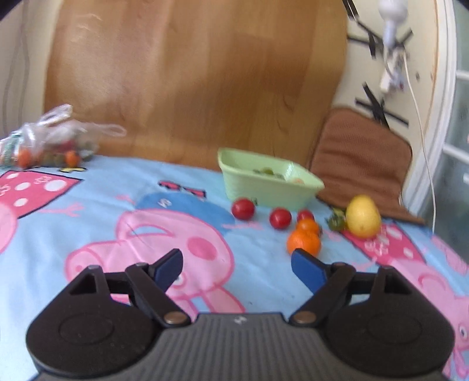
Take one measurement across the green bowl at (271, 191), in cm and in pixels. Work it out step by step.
Actual size ≈ 15.5 cm
Edges: (222, 173), (321, 189)
Size in the image = √((321 - 222)² + (189 - 173)²) = 100 px
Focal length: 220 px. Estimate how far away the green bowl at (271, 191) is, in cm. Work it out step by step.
Distance = focal length · actual size / size in the image = 220 · 15.5 / 100 = 34.1 cm
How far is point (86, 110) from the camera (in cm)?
40.8
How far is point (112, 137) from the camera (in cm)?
41.3
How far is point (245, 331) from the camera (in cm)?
5.2
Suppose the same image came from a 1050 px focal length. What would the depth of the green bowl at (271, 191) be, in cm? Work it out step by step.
Distance = focal length · actual size / size in the image = 1050 · 15.5 / 100 = 162.8 cm
